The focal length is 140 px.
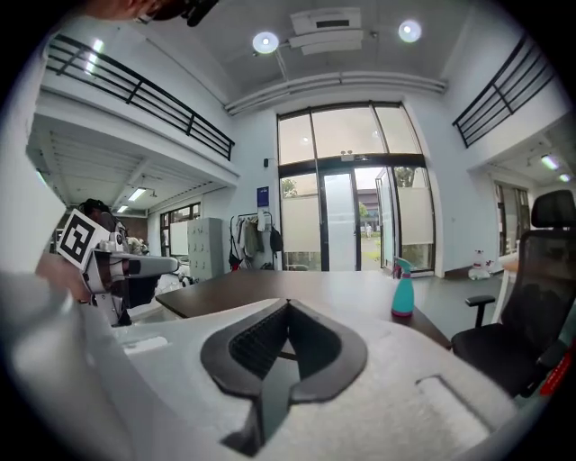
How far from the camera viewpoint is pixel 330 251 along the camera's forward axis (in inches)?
110.25

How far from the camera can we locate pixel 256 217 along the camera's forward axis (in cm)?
268.4

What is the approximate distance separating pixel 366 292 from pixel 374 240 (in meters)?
2.850

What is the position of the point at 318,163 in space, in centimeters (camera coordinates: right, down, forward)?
(62.5, -151.3, 278.0)

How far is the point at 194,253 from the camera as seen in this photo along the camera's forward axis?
297.6cm

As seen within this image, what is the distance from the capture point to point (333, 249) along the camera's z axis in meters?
2.785

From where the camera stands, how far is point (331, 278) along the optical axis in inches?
33.45

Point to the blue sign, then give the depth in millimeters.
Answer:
[263,195], 2892 millimeters

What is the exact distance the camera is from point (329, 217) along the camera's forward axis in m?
2.795

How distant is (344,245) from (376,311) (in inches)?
96.17

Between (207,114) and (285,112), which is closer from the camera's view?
(207,114)

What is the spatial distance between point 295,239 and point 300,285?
7.438ft

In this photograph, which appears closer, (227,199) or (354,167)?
(354,167)

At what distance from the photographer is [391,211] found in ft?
7.903

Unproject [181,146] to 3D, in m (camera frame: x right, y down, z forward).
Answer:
(-1.740, -1.382, 1.634)

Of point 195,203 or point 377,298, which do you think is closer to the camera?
point 377,298

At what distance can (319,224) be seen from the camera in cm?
282.7

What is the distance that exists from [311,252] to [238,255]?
1.596 meters
